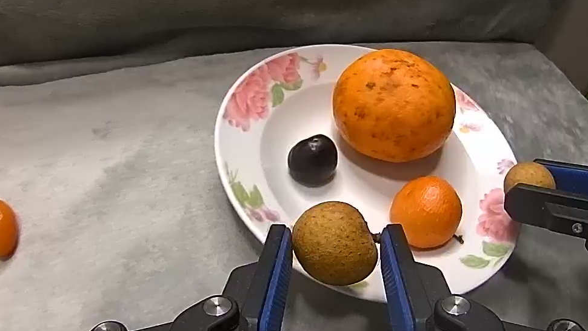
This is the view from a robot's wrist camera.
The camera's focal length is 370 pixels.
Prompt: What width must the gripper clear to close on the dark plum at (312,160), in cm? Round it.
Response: It's about 3 cm across.

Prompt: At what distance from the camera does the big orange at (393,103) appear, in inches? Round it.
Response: The depth is 7 in.

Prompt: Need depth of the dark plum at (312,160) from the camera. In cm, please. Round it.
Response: Somewhere near 19 cm.

